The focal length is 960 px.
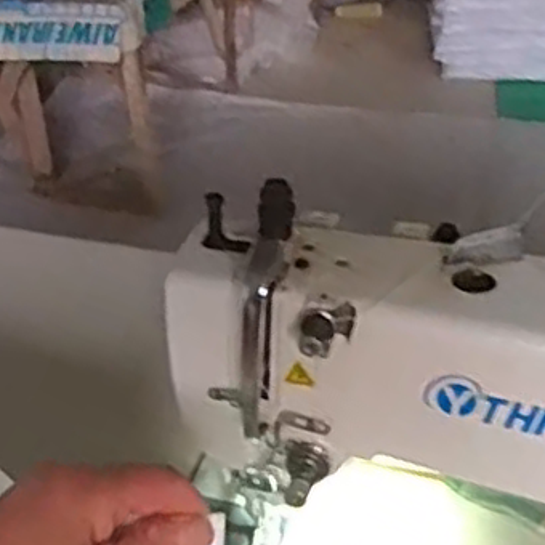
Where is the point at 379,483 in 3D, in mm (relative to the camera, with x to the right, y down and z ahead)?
(73, 146, 667)

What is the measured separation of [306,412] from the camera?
505mm

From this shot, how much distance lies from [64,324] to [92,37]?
1394 millimetres

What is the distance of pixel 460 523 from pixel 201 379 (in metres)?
0.241

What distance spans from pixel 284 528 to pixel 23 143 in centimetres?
214.3

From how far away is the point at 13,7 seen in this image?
7.519 ft

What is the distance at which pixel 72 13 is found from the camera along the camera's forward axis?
2.225 meters

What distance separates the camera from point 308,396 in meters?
0.503

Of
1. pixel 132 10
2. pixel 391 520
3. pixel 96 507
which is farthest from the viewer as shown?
pixel 132 10

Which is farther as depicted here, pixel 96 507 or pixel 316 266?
pixel 316 266

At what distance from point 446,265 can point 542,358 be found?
6.7 centimetres

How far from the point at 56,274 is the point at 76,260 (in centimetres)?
2.6

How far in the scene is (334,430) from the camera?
508 mm

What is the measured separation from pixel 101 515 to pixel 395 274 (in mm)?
190

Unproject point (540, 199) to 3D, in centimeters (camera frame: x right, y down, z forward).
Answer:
(73.1, -19.9, 265.7)

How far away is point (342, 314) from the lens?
0.456 metres

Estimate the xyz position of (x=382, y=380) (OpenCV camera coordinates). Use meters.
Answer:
(0.055, 0.054, 0.484)

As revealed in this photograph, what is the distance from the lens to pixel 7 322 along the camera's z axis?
971 mm

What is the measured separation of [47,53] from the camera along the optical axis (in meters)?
2.292

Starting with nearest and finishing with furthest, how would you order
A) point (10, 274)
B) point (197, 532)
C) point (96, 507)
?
point (96, 507), point (197, 532), point (10, 274)

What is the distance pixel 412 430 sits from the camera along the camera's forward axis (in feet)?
1.604

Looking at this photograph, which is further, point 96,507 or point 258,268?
point 258,268

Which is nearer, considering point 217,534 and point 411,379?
point 217,534
